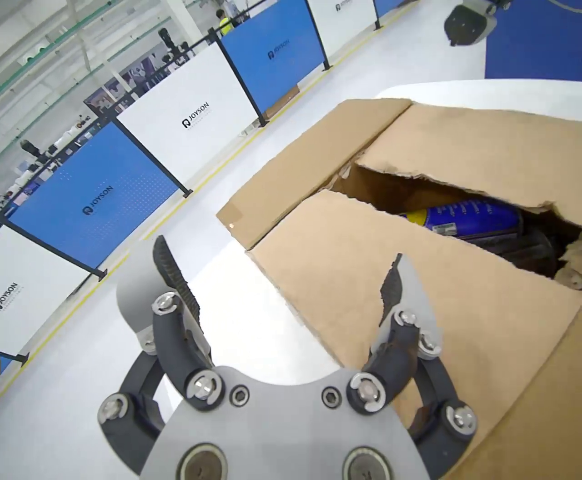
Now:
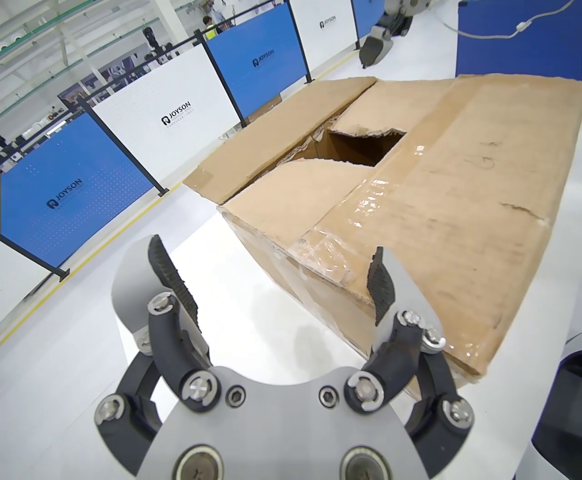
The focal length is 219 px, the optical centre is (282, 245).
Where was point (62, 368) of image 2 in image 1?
[104, 363]
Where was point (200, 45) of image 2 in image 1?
[215, 44]
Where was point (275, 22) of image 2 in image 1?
[290, 11]
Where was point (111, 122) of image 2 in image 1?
[135, 129]
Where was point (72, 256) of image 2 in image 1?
[108, 257]
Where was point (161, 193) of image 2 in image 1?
[185, 195]
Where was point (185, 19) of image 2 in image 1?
[198, 13]
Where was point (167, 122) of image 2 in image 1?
[187, 124]
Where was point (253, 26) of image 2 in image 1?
[267, 17]
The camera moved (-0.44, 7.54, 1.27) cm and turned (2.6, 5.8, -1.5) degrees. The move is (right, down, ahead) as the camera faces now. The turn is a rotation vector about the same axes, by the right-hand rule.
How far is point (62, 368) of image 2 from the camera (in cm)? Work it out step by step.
Match in image 1: (104, 363)
Lens distortion: too large to triangulate
Depth ≈ 141.0 cm
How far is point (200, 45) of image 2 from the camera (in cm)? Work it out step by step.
Match in image 1: (215, 44)
Lens distortion: too large to triangulate
Depth ≈ 234.5 cm
